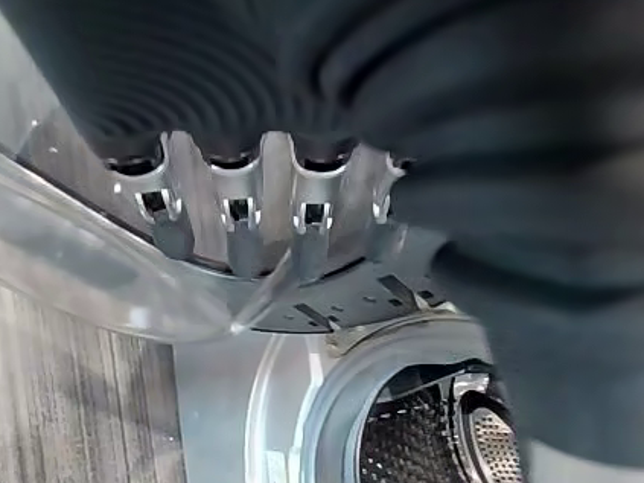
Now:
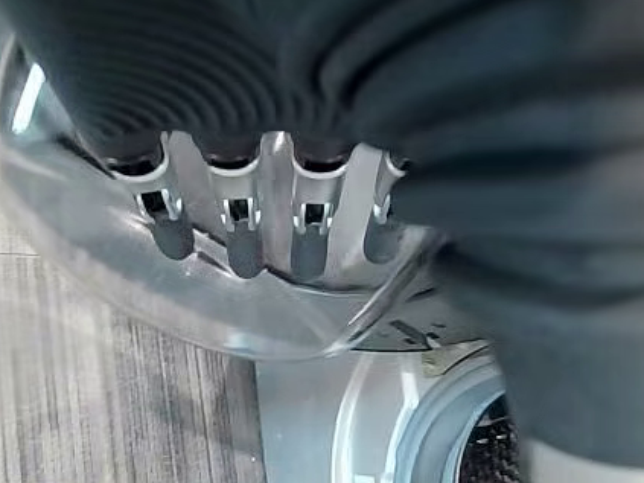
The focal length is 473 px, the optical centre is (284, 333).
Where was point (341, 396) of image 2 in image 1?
[254, 376]
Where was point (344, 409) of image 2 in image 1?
[257, 388]
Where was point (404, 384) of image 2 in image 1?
[311, 364]
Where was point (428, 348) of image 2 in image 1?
[330, 330]
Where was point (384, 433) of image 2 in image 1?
[293, 410]
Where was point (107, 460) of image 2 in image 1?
[11, 444]
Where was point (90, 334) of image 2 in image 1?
out of view
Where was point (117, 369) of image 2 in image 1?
[21, 349]
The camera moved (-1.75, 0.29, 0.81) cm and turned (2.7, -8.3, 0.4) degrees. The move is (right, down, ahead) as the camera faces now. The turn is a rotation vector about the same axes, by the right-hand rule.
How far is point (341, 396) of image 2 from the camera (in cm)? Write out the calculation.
In image 1: (254, 376)
Lens distortion: small
With the camera's turn undone = (254, 376) rotated by (-2.7, 8.3, -0.4) degrees = (323, 399)
Parallax in x = 323 − 341 = -18 px
Pixels from centre = 323 − 284 = 39 px
Depth = (focal length × move right − pixels from centre × move ahead) / parallax = (473 × (-1.75) − 39 × 0.81) / (-18) = (-827.75 − 31.59) / (-18) = -859.34 / (-18) = 47.7 cm
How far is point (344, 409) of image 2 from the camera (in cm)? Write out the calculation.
In image 1: (257, 388)
Lens distortion: small
With the camera's turn undone = (257, 388) rotated by (-2.7, 8.3, -0.4) degrees = (326, 411)
Parallax in x = 326 − 344 = -18 px
Pixels from centre = 326 − 284 = 42 px
Depth = (focal length × move right − pixels from centre × move ahead) / parallax = (473 × (-1.75) − 42 × 0.81) / (-18) = (-827.75 − 34.02) / (-18) = -861.77 / (-18) = 47.9 cm
